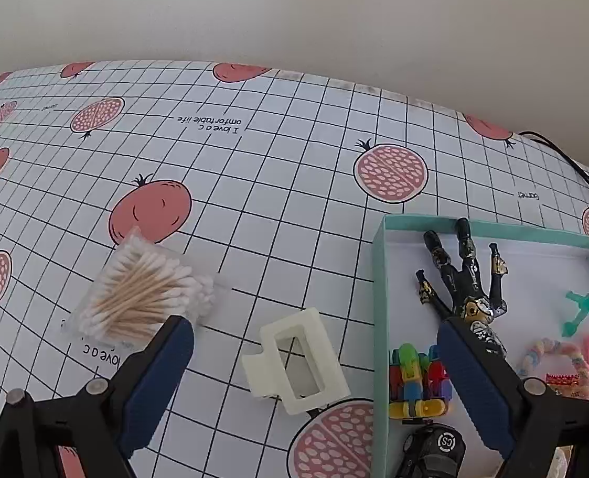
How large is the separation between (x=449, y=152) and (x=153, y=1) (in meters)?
0.46

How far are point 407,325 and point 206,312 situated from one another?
0.13 m

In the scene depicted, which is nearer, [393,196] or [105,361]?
[105,361]

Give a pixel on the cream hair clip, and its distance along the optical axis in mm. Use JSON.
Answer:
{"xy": [295, 362], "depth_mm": 182}

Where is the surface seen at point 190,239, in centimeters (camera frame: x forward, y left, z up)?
(22.3, 7.5, -0.1)

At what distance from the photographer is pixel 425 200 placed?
0.25 meters

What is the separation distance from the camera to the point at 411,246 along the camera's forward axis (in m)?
0.22

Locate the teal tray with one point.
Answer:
[376,291]

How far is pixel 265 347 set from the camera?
0.17 meters

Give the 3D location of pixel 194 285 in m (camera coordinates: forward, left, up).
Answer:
(0.179, 0.058, -0.027)

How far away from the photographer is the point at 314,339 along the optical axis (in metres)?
0.16

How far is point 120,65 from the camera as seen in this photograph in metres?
0.36

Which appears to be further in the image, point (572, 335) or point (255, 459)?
point (572, 335)

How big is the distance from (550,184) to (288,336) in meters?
0.31

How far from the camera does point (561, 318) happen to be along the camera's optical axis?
18.7cm

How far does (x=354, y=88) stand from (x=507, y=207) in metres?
0.20

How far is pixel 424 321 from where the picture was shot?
19.1 cm

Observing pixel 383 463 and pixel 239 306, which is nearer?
pixel 383 463

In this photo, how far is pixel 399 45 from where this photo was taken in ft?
1.10
